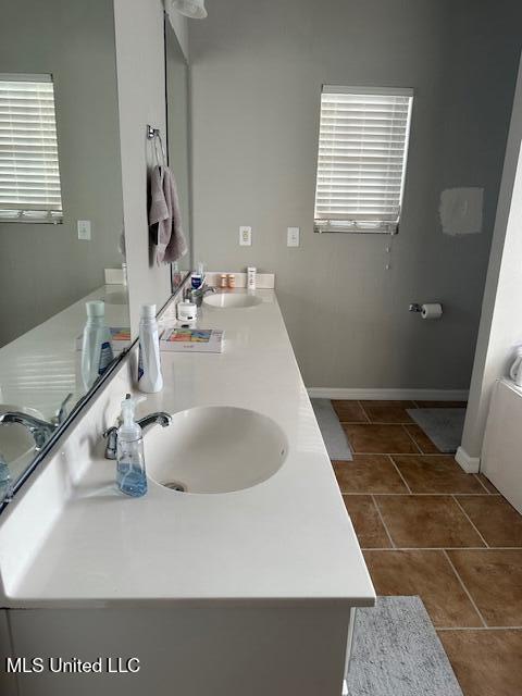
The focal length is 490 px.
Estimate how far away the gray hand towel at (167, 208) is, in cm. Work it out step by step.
Edges: (157, 165), (171, 263)
Real size ~ 39.2 cm
Apparent size = sqrt((171 - 157)**2 + (263 - 165)**2) = 99 px
Distance = focal length * real size / apparent size = 490 * 39.2 / 99 = 194.0 cm
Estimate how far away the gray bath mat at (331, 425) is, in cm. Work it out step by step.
Edges: (321, 398), (342, 460)
Real size ~ 41.5 cm
Apparent size = sqrt((342 - 321)**2 + (460 - 398)**2) = 65 px
Distance = focal length * real size / apparent size = 490 * 41.5 / 65 = 312.8 cm
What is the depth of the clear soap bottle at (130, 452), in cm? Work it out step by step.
Edges: (130, 395), (130, 497)
Real size ~ 20.4 cm
Apparent size = 497 - 395 = 102 px
Distance = focal length * real size / apparent size = 490 * 20.4 / 102 = 98.0 cm
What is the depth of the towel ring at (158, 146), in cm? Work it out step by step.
Edges: (152, 126), (159, 166)
Real size ~ 16.7 cm
Apparent size = sqrt((159 - 152)**2 + (166 - 126)**2) = 41 px
Distance = focal length * real size / apparent size = 490 * 16.7 / 41 = 199.6 cm
